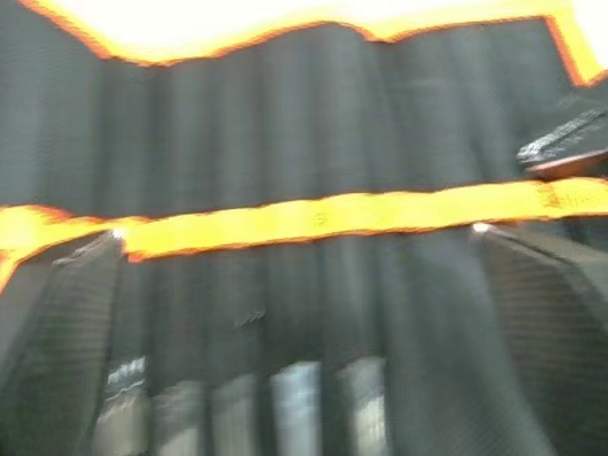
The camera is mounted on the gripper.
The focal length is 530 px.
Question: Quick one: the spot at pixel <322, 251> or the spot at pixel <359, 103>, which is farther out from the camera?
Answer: the spot at pixel <359, 103>

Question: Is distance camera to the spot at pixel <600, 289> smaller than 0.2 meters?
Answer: yes

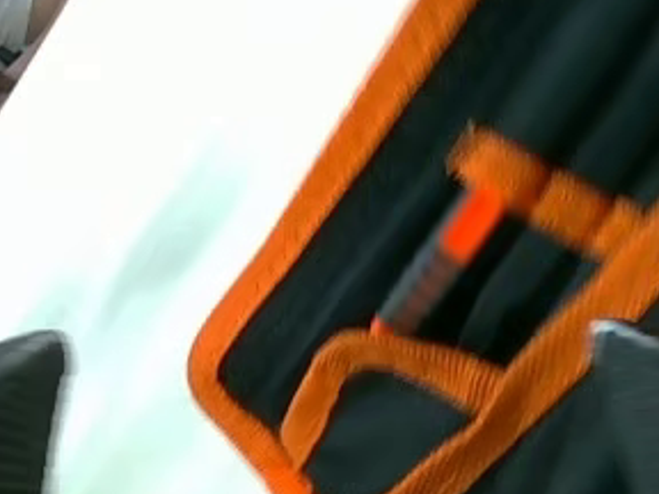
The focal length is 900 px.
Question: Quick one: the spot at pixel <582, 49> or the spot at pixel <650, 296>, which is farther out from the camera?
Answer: the spot at pixel <582, 49>

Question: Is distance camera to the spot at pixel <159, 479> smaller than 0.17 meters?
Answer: no

